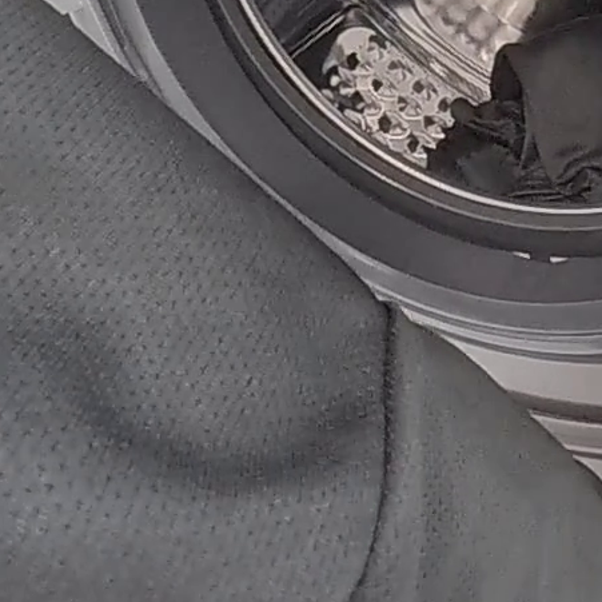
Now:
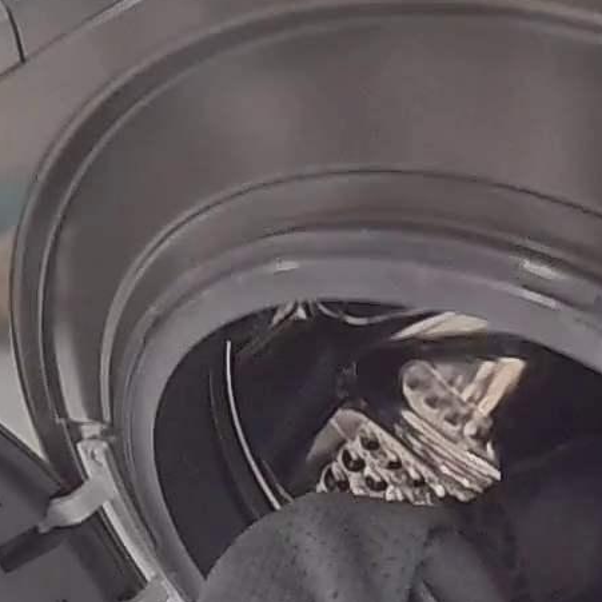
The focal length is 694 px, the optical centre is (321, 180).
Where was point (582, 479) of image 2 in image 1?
[592, 42]
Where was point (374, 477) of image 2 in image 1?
[381, 82]
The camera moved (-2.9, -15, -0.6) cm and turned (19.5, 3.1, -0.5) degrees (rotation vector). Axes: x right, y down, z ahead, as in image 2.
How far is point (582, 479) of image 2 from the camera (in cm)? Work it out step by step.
Same point in image 1: (592, 42)
Lens distortion: too large to triangulate
Depth by eye ~ 43.9 cm
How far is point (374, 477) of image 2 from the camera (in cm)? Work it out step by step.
Same point in image 1: (381, 82)
Lens distortion: too large to triangulate
Depth by eye ~ 60.4 cm
